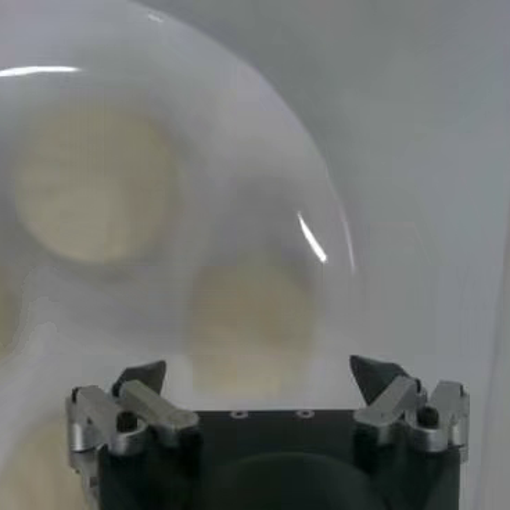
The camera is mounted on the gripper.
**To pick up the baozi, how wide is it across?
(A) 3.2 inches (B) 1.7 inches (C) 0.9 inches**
A

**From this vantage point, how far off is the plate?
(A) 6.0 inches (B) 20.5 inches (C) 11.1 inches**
C

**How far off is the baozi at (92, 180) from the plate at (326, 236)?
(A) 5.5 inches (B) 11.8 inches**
A

